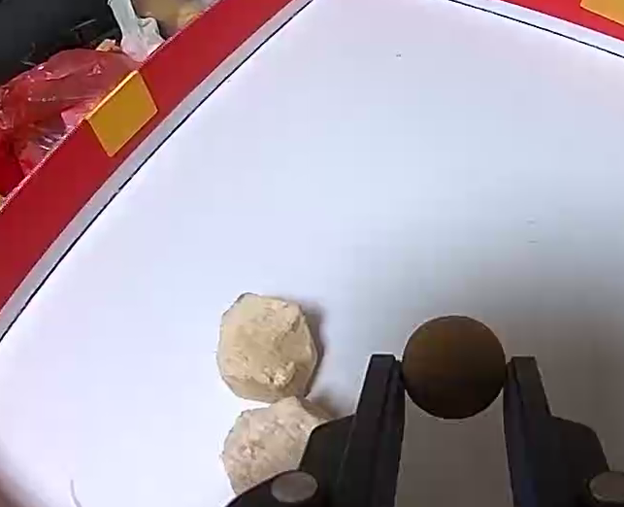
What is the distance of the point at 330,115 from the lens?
19.8 cm

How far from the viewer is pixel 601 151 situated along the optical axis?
17.7 cm

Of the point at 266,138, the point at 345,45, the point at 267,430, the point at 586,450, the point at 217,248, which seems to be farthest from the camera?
the point at 345,45

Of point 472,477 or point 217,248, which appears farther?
point 217,248

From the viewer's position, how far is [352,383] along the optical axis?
0.476ft

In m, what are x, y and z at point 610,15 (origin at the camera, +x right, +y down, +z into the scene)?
(0.111, -0.092, 0.194)

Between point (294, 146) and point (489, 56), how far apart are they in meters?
0.083

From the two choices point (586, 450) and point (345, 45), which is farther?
point (345, 45)

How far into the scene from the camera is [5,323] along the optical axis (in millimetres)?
165

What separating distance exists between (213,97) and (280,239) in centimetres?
7.0

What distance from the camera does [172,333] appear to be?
15.9cm

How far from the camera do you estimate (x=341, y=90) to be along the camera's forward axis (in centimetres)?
20.4

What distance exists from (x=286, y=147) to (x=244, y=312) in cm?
6.9

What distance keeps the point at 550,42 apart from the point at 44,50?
0.798 m

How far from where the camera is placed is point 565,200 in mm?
168

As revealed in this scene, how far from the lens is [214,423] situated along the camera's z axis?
14.4 centimetres

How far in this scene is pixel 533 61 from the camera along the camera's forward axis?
0.671ft

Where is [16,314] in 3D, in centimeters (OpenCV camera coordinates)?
(-9.2, 1.9, 16.8)

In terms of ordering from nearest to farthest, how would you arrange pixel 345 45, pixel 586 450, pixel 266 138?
pixel 586 450 < pixel 266 138 < pixel 345 45

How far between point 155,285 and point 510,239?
0.102 m

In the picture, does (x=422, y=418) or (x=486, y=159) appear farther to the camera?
(x=486, y=159)

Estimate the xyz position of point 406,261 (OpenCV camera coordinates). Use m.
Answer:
(0.026, 0.002, 0.163)
